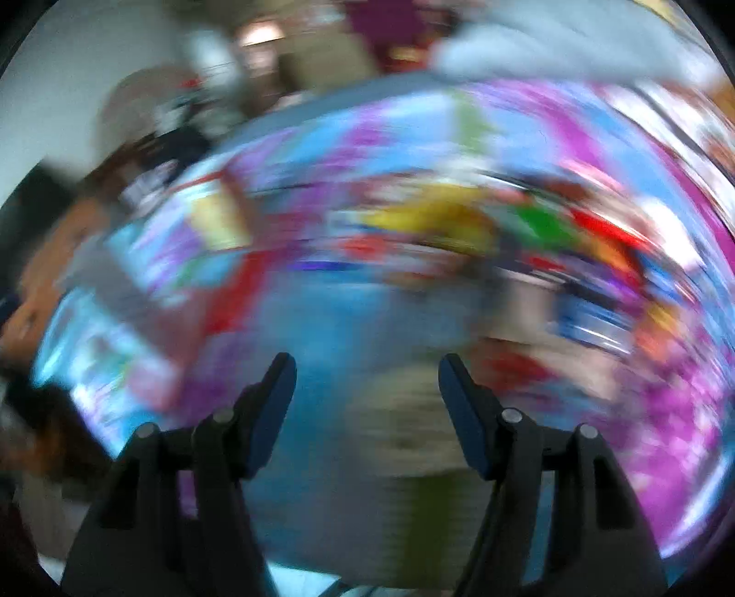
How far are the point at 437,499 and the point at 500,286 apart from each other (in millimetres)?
161

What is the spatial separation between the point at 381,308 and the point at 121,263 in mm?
269

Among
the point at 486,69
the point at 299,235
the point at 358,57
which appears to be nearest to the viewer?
the point at 299,235

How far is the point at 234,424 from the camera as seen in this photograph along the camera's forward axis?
0.224 ft

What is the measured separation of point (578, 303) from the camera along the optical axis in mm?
163

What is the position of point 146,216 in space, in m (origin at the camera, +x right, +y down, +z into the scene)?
(-1.236, -0.437, 1.229)

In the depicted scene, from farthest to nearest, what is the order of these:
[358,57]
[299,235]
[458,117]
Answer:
[358,57] → [458,117] → [299,235]

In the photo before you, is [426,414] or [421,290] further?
[421,290]

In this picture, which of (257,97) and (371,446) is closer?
(371,446)

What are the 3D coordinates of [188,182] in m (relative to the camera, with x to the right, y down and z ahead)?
(-0.247, -0.157, 0.323)

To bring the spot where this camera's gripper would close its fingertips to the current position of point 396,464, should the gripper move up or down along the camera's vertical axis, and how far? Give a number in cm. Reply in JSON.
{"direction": "down", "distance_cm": 7.9}

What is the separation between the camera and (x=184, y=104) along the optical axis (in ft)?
4.740

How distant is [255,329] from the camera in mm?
280

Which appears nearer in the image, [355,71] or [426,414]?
[426,414]

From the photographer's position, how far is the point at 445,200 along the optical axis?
238mm

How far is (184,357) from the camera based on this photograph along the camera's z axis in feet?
0.888

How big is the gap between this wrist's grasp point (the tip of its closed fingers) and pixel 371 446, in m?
0.085

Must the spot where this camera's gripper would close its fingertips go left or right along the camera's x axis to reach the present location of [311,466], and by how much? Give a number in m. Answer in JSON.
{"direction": "left", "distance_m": 0.039}

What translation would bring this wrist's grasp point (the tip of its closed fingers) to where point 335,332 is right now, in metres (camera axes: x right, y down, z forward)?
(-0.026, 0.000, 0.126)

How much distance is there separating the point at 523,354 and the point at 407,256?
0.416 feet

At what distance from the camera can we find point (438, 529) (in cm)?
12.5

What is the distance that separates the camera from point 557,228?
0.616 feet

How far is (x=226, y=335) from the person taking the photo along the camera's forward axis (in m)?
0.291

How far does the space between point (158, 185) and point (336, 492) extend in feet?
6.138

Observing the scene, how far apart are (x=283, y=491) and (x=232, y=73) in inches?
113.00

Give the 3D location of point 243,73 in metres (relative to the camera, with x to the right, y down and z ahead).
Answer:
(-1.198, -2.215, 2.019)

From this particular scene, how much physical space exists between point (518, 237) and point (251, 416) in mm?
222
